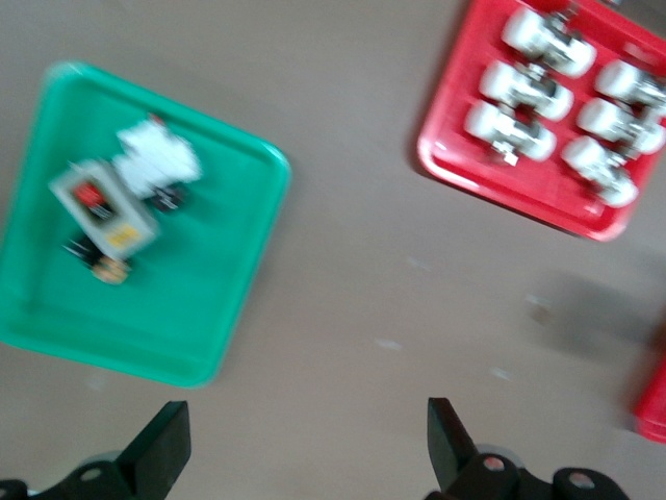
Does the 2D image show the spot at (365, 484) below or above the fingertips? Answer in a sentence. The spot at (365, 484) appears below the fingertips in the 2D image.
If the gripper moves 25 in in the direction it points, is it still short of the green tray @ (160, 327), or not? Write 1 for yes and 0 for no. 0
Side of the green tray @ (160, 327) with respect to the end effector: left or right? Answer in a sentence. With the gripper as reference, the green tray @ (160, 327) sits to the left.
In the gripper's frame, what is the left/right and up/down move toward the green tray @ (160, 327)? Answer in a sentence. To line the gripper up with the green tray @ (160, 327) in its own frame, it should move 8.6 in to the left and 2.5 in down.
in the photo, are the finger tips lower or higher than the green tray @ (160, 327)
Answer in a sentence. The finger tips are lower in the photo.
